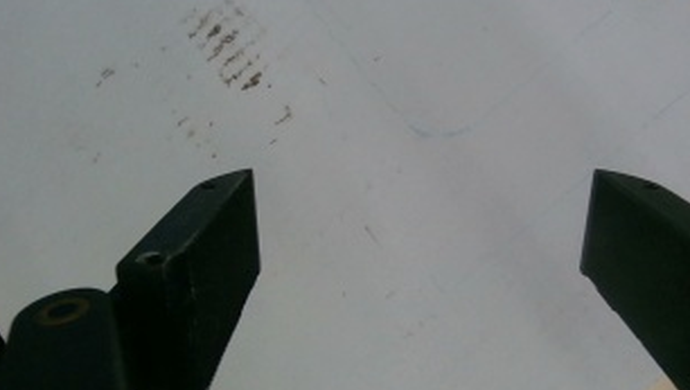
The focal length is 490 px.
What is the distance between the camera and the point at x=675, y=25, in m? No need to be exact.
0.30
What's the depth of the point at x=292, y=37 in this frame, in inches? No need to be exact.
13
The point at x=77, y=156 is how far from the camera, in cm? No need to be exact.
34
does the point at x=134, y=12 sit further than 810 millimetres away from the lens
No
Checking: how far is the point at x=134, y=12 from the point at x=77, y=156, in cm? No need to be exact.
11
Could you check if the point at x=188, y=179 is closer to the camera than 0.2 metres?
No
